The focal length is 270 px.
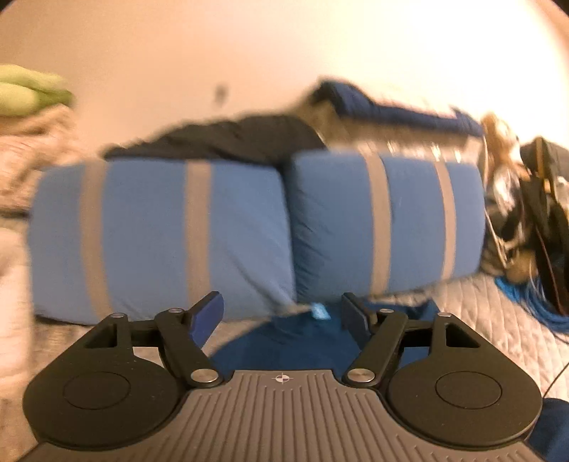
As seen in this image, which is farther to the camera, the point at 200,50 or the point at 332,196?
the point at 200,50

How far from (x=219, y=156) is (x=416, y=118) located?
49.0 centimetres

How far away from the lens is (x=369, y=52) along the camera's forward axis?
2.263 feet

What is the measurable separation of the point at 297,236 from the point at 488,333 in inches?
19.03

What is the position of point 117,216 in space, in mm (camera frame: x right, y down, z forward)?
(-295, -35, 401)

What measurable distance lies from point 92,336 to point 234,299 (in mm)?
424

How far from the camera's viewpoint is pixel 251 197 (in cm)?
49.5

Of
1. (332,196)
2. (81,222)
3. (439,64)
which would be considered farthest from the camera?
(439,64)

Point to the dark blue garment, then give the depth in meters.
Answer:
(302, 344), 0.435 meters

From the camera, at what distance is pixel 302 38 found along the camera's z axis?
0.647 meters

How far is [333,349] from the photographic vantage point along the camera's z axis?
1.403 feet

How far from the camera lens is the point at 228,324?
19.60 inches

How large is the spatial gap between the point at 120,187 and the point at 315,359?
0.460m

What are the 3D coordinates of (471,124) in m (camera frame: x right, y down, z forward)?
(0.577, -0.340, 0.589)

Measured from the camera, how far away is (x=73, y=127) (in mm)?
568

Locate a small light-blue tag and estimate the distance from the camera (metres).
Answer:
[319, 310], 0.500 metres

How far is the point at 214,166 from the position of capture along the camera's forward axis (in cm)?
47.4

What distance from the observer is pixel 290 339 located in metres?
0.445

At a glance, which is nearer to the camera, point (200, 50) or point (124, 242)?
point (124, 242)

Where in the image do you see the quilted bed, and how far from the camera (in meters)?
[473,320], 0.454 meters
